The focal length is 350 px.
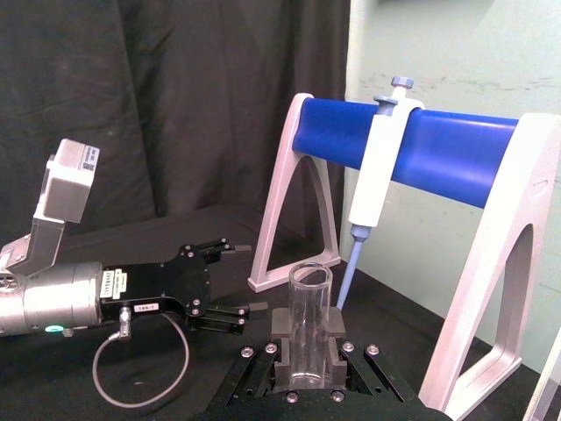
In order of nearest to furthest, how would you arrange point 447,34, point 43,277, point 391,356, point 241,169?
point 43,277, point 391,356, point 447,34, point 241,169

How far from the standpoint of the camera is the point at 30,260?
25.0 cm

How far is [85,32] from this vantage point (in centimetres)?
55.8

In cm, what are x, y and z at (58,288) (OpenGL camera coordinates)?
(-18.4, -6.5, -28.4)

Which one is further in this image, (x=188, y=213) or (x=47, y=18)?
(x=188, y=213)

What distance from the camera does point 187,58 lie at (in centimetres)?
66.8

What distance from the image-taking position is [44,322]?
27.9 centimetres

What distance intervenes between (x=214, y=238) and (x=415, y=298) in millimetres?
517

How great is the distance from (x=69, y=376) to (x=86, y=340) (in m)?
0.052

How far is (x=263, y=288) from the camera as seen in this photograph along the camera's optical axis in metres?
0.508

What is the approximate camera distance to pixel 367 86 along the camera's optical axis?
823mm

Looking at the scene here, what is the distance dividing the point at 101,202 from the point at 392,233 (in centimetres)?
65.9

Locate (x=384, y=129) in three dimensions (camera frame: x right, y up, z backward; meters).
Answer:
(0.092, 0.072, -0.303)

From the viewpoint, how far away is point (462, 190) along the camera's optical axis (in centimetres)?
27.7

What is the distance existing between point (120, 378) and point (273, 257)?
307 mm

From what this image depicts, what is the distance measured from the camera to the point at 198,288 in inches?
12.82

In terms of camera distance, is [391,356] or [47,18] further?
[47,18]

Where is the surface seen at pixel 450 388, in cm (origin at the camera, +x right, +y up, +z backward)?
(13.9, -14.5, -27.9)

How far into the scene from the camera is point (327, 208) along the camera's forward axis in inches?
20.83

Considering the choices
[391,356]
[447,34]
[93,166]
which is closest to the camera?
[93,166]

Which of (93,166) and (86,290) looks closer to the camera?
(93,166)

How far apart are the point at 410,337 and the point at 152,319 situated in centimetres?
32.6

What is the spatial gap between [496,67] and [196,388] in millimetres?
673
